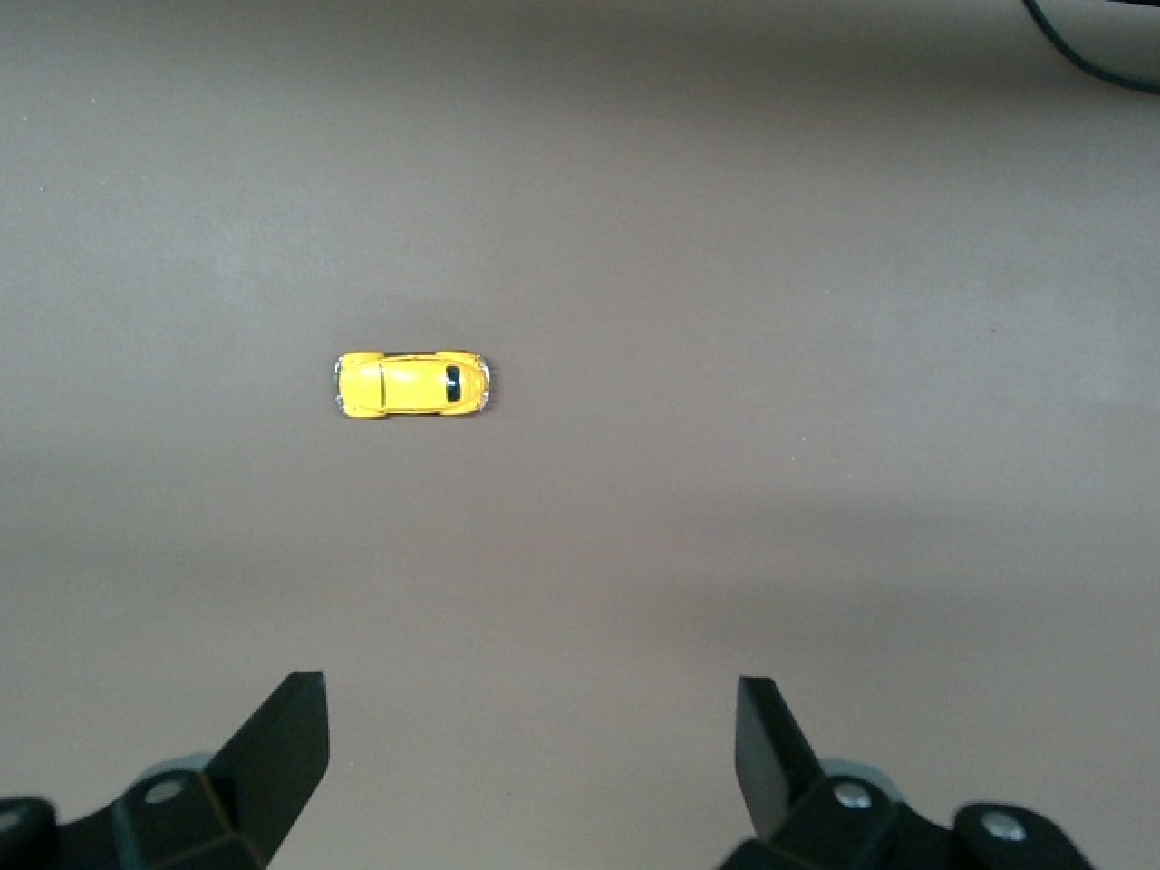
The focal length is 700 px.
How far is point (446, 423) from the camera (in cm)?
52.5
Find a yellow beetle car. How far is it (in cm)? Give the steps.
Position in the image: (441, 381)
Endpoints: (336, 385), (490, 382)
Apparent size = √((490 - 336)² + (385 - 382)²) = 154 px
Real size ≈ 10.9 cm
Distance from the camera = focal length · real size / apparent size = 700 · 10.9 / 154 = 49.5 cm
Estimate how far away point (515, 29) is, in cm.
49.6
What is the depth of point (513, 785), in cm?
55.2
